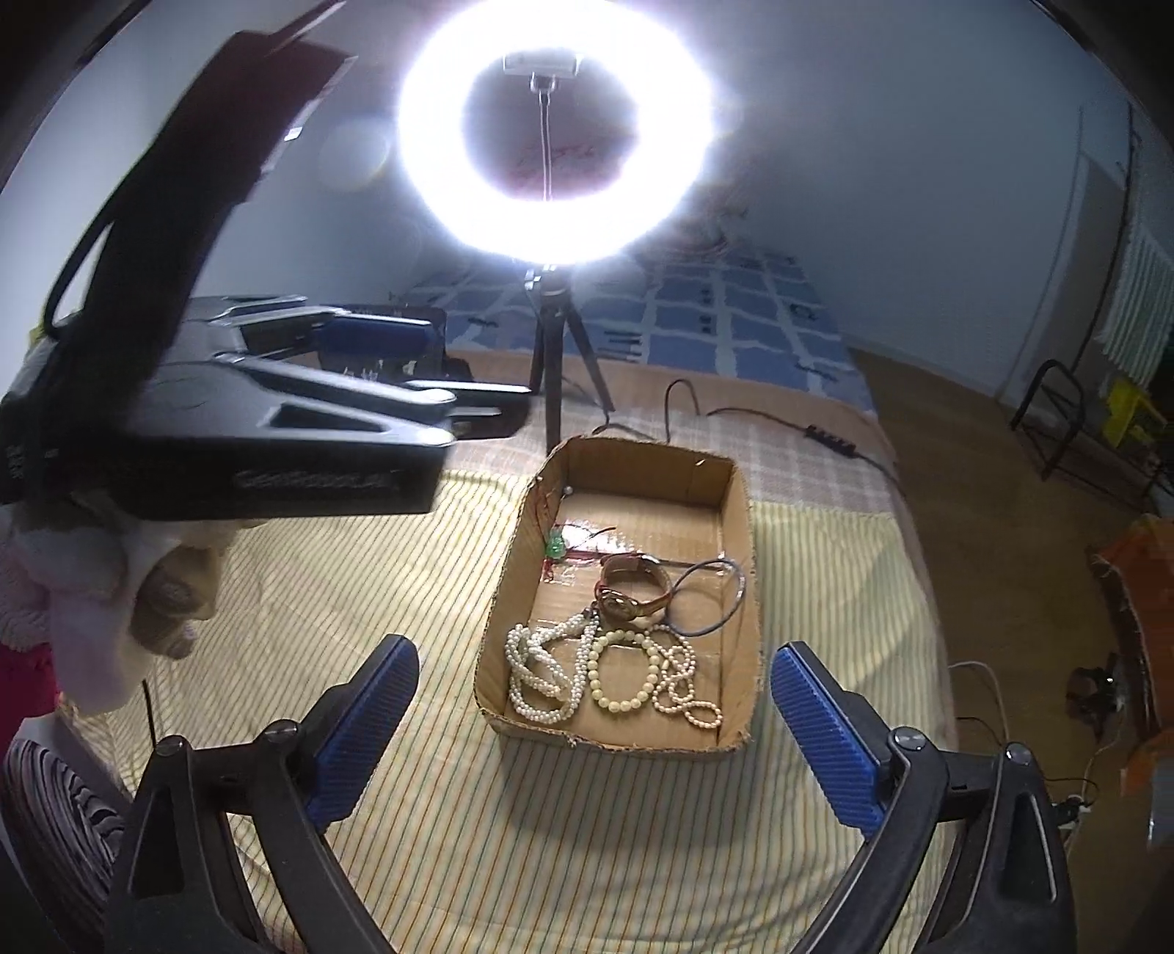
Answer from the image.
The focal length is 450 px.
A snug case is made for the brown watch @ column 617, row 604 and another for the cardboard box @ column 674, row 505. Which case should the gripper reach for to store the cardboard box @ column 674, row 505, the bigger box or the smaller box? The bigger box.
If the length of the cardboard box @ column 674, row 505 is found by multiplying the length of the brown watch @ column 617, row 604 by some factor, would a factor smaller than 1 be wrong? Yes.
